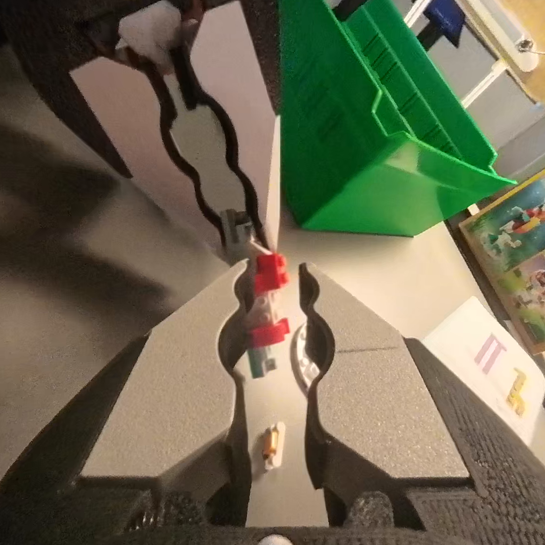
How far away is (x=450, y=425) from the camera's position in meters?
0.070

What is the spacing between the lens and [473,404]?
0.075m

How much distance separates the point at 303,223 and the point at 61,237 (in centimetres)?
16.5

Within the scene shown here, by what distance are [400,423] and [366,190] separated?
0.213 m

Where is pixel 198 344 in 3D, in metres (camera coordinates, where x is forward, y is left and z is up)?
(0.093, 0.019, -0.018)

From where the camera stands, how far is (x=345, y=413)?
0.073 metres

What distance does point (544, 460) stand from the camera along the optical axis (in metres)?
0.332

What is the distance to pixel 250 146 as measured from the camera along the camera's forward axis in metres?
0.161

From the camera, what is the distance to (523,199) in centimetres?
46.2

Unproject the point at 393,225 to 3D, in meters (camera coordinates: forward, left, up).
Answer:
(0.354, -0.114, 0.042)

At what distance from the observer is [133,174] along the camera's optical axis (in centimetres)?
15.9

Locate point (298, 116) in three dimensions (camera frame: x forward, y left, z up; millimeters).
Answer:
(280, -19, 111)

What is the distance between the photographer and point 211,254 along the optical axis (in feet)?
0.725

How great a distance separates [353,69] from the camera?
0.236 m
